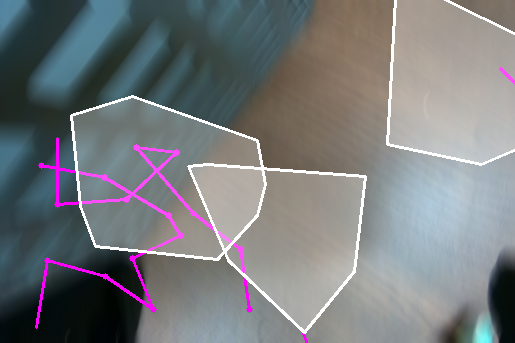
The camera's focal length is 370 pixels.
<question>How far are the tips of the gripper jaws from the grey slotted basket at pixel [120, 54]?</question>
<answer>0.079 metres</answer>
